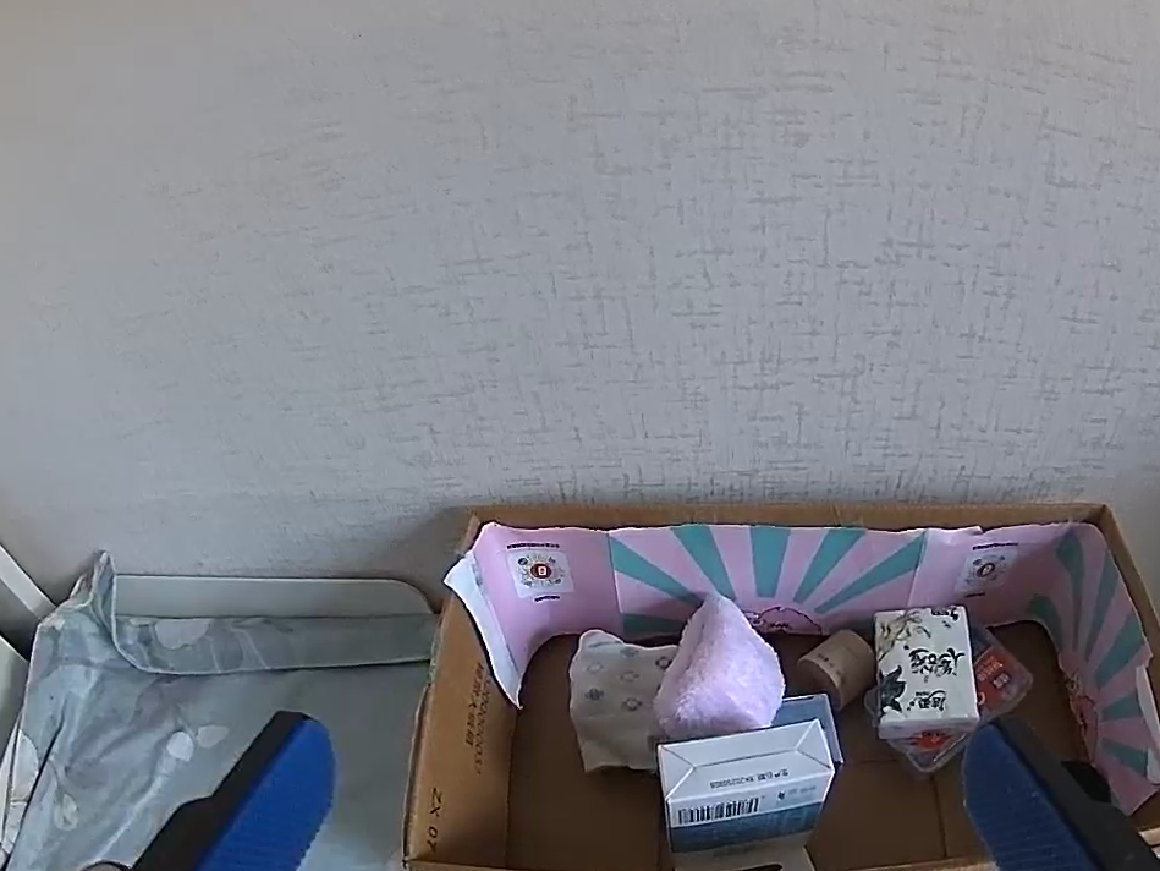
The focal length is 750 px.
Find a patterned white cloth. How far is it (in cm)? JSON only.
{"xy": [614, 691], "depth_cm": 31.3}
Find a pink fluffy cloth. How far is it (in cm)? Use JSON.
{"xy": [718, 673], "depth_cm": 28.7}
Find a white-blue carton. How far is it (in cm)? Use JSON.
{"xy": [742, 789], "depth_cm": 24.2}
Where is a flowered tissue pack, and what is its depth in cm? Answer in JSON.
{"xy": [925, 667], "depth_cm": 30.5}
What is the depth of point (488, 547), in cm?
31.7
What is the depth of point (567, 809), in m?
0.312
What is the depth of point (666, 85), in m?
0.194
